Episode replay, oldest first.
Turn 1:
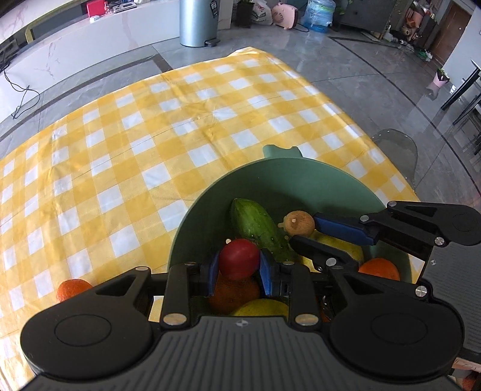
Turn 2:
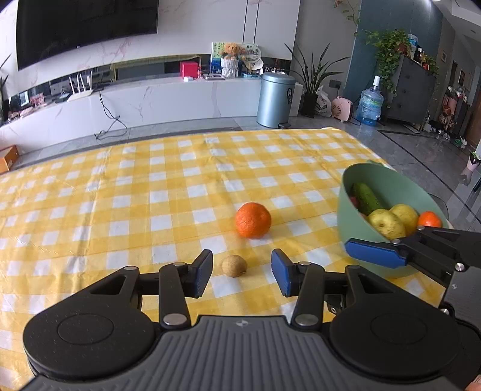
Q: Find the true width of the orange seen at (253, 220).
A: 4.8 cm.
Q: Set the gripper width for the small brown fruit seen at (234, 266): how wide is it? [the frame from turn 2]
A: 2.8 cm.
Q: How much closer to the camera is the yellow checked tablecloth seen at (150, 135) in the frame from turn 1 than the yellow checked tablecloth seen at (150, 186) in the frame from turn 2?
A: 8.0 cm.
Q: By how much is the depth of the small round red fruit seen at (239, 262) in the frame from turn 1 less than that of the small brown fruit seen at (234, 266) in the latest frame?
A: 9.6 cm.
